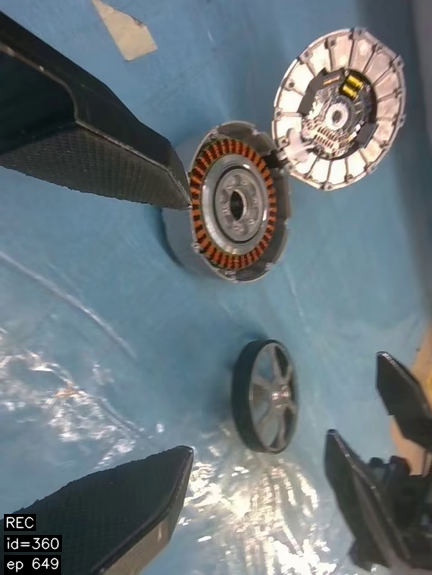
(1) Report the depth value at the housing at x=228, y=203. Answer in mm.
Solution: 205 millimeters
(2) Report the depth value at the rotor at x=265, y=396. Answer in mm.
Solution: 254 millimeters
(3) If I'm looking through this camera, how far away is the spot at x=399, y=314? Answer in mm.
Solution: 512 millimeters
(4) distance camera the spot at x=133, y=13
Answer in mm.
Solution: 189 millimeters
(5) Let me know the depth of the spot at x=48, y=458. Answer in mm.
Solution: 175 millimeters
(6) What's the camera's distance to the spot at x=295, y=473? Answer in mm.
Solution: 346 millimeters
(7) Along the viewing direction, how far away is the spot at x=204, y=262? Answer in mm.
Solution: 196 millimeters
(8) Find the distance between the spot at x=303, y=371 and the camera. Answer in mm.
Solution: 339 millimeters
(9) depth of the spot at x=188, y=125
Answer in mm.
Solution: 220 millimeters
